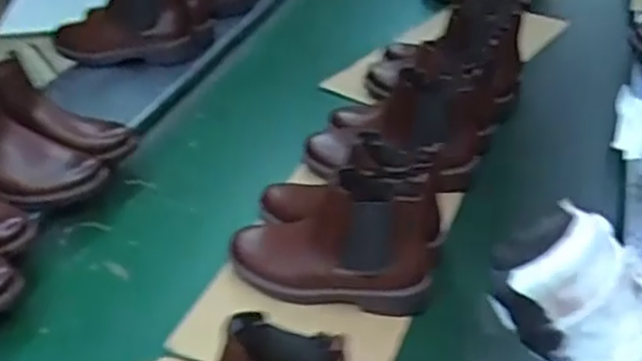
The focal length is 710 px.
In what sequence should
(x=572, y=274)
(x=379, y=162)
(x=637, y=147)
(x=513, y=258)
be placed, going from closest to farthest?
(x=572, y=274) < (x=513, y=258) < (x=379, y=162) < (x=637, y=147)

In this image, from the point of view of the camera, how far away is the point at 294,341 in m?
0.616

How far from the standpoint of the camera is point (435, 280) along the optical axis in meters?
0.837

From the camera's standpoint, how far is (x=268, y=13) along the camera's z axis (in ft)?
5.413

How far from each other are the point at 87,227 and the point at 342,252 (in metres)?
0.401

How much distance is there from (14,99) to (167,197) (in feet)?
0.816

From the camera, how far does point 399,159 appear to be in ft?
2.804

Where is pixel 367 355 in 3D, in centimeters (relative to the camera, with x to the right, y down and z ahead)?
(5.2, 19.8, 78.3)

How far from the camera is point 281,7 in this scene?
1.684 m

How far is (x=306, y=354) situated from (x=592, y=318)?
0.264m

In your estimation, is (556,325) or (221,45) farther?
(221,45)

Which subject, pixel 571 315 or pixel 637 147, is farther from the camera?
pixel 637 147

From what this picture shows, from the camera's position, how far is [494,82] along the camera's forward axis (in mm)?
1114

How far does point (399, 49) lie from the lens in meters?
1.340

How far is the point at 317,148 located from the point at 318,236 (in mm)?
302

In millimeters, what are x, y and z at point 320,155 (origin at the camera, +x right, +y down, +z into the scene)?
(-1, -36, 1082)

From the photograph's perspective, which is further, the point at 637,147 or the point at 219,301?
the point at 637,147

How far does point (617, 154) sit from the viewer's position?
1.067 m

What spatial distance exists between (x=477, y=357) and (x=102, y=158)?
594mm

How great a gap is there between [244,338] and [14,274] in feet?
1.153

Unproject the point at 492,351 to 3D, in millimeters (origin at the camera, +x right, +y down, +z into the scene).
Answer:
(194, 193, 784)

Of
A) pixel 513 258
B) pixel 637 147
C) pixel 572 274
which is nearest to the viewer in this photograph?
pixel 572 274

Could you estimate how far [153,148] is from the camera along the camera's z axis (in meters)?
1.088
